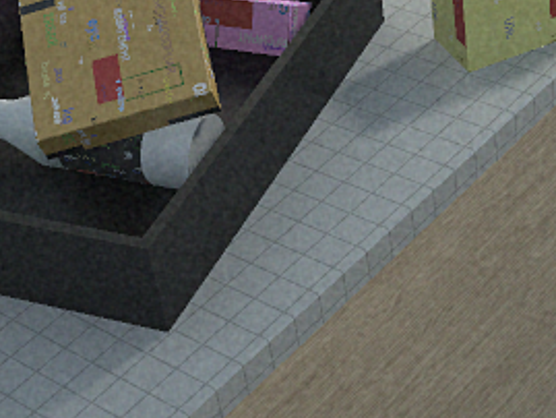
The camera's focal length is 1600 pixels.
Operator: Measure the straight-line distance from the spot at (211,11) to the spot at (240,197). I need it in metres.
Robot: Roughly 0.23 meters in a straight line.
Operator: What distance is there between the spot at (178,129) and the spot at (116,129)? I need it in metres.
Robot: Close to 0.05 meters.
Operator: Compute the norm of the vector from the spot at (484,25) to the spot at (83,23). I need it in metres.
Robot: Roughly 0.32 meters in a straight line.
Operator: How far is the spot at (116,129) from me, looking through this camera? I need it in metres.
Robot: Estimated at 1.17 meters.
Operator: What distance is the spot at (178,129) from the camera at? I need it in metres.
Robot: It's 1.18 meters away.
Operator: Find the depth of the spot at (484,25). I need it in metres.
Robot: 1.27 meters.
